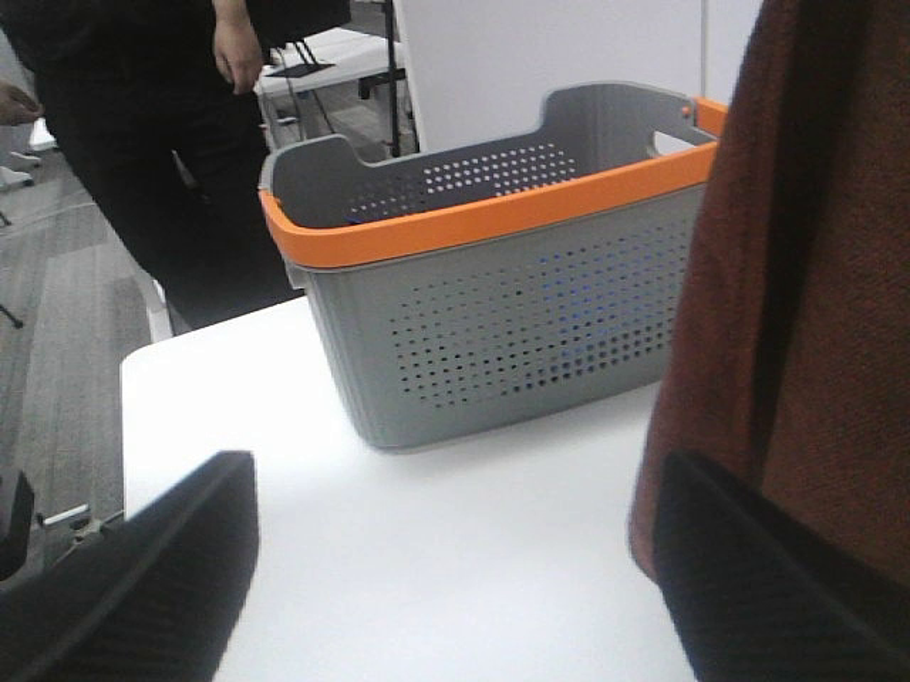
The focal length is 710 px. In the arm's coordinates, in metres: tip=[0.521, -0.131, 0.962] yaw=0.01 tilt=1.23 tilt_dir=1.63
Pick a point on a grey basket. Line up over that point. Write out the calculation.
Grey basket: at (459, 340)
Spot straight below the gripper: below the picture
Gap right in the picture ≈ -0.015 m
Gap up in the picture ≈ 0.250 m
Picture right, in the arm's axes = (cos(yaw), sin(yaw)) = (cos(0.01), sin(0.01)) = (1.000, 0.010)
Picture up, in the arm's axes = (-sin(yaw), cos(yaw)) = (-0.010, 1.000)
Move = gap right * picture right + gap up * picture up = -0.015 * (1.000, 0.010) + 0.250 * (-0.010, 1.000) = (-0.017, 0.250) m
New position = tip + move = (0.521, -0.131) + (-0.017, 0.250) = (0.504, 0.119) m
Length of the move = sqrt((-0.017)^2 + 0.250^2) = 0.251 m
Lined up before the move (within 0.02 m)? 0.251 >= 0.02, so no
